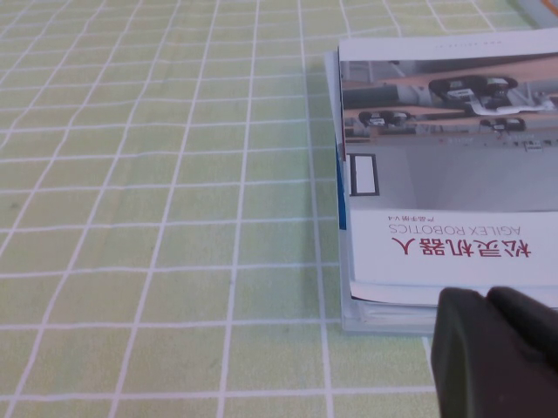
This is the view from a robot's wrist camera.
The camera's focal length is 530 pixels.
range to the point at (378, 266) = 10.6 inches
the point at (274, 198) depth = 14.0 inches
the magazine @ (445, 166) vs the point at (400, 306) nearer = the point at (400, 306)
